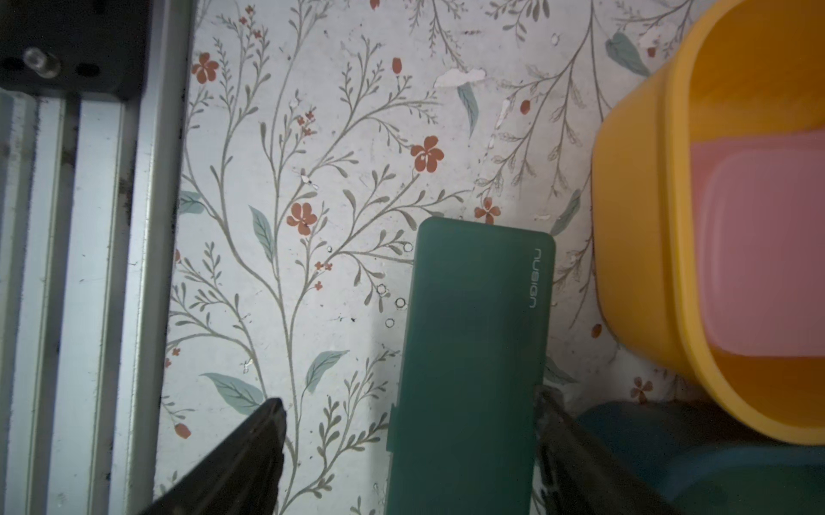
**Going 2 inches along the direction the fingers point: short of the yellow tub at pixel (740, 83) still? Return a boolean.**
True

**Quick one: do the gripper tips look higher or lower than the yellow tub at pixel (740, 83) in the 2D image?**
Lower

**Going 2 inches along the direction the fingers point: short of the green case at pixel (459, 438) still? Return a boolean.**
False

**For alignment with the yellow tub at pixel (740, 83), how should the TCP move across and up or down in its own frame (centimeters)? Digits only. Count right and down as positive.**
18.4, -9.5

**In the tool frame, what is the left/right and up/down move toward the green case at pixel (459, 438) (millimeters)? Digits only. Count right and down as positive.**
23, 46

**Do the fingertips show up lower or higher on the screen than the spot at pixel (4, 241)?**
Lower

